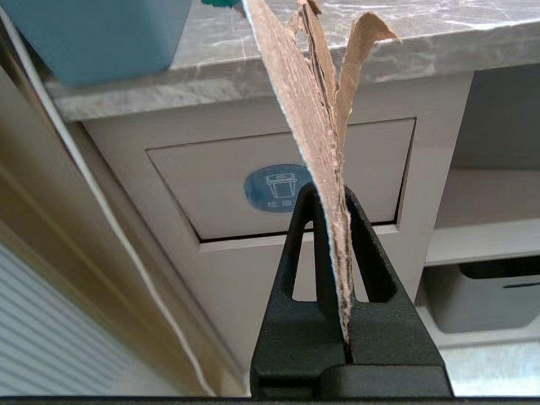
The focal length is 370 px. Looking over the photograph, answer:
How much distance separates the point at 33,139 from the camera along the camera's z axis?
35.0 centimetres

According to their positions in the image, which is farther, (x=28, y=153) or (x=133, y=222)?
(x=133, y=222)

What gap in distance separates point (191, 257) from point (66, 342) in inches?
7.74

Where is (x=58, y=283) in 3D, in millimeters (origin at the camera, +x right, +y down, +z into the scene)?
(-261, 100, 465)

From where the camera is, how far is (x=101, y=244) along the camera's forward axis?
47.7 cm

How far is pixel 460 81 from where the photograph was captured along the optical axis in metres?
0.346

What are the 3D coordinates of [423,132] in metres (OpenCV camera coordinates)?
(0.170, -0.078, 0.394)

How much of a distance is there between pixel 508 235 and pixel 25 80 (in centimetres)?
71.5

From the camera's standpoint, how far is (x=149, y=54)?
0.292 m

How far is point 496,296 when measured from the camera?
749 mm

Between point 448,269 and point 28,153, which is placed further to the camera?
point 448,269

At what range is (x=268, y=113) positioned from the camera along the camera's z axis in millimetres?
376

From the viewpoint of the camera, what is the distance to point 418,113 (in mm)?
376

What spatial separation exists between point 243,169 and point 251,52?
0.168 m

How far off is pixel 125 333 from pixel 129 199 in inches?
10.00

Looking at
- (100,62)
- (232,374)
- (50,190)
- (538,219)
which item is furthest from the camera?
(232,374)

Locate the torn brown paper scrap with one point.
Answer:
[315, 112]

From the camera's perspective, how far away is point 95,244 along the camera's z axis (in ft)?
1.565
